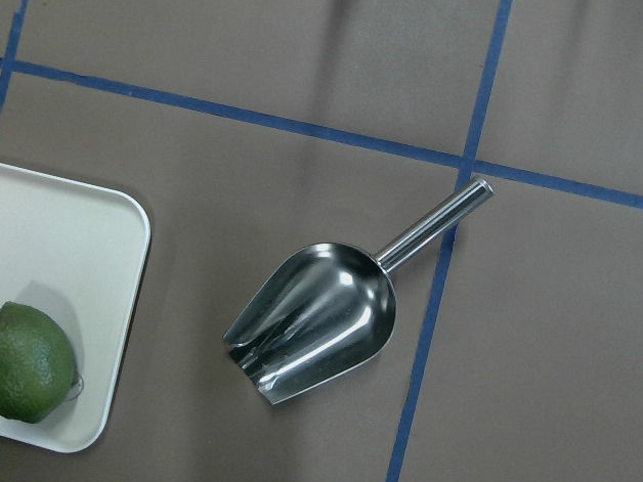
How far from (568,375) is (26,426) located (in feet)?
1.489

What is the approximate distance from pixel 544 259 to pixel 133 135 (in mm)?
355

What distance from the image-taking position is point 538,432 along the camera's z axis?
0.383 metres

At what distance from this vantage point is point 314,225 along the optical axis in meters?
0.392

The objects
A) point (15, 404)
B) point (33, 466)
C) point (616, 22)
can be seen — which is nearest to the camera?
point (15, 404)

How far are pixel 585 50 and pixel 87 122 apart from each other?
1.362ft

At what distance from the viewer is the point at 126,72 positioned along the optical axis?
40.2 centimetres

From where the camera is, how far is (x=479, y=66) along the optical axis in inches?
15.08

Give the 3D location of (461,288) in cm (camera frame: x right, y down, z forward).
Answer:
(11.4, 3.8, 38.5)

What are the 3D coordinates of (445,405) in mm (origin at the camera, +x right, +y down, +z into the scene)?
(102, 135, 387)

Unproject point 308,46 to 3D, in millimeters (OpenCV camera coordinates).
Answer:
(-11, -161, 392)

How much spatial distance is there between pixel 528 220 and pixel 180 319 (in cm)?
29.8

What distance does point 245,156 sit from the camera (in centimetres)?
39.6

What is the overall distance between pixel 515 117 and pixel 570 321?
6.72 inches

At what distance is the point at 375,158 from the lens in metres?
0.389

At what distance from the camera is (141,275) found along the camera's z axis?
0.401 meters

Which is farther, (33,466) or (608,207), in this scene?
(33,466)

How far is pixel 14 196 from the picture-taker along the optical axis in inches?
15.95

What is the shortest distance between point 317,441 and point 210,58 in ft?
1.091

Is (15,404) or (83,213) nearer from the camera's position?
(15,404)

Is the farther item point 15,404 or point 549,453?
point 549,453

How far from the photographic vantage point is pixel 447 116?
385 mm

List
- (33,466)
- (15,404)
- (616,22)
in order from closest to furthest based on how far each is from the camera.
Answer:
(15,404) → (616,22) → (33,466)
